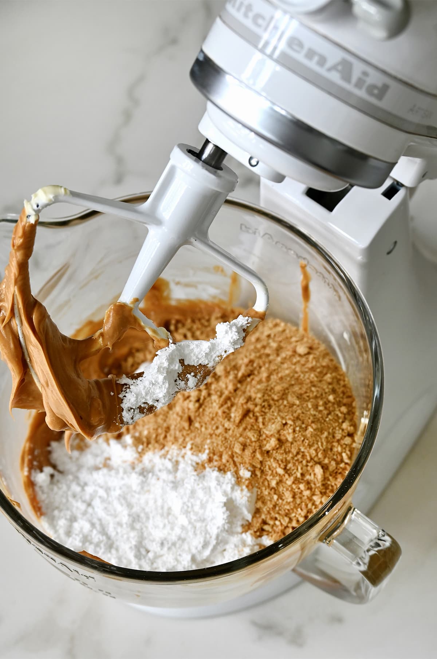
Operator: How far does the camera sit from the powdered sugar mound near (145,506)? In m, please.
Robot: 0.606
Operator: For my depth test, please say which of the bowl handle and the chrome trim ring is the farther object.
Robot: bowl handle
Operator: Between the chrome trim ring and the powdered sugar mound near (145,506), who has larger size in reality?
Robot: powdered sugar mound
